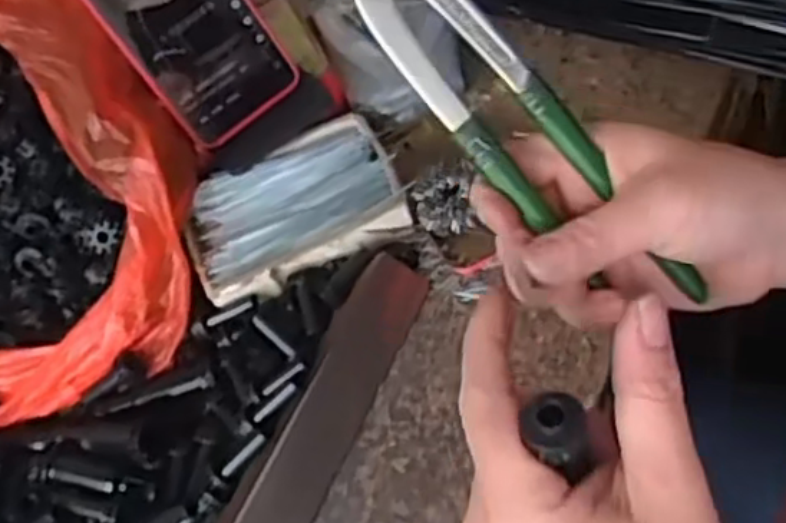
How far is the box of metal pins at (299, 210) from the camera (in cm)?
55.6
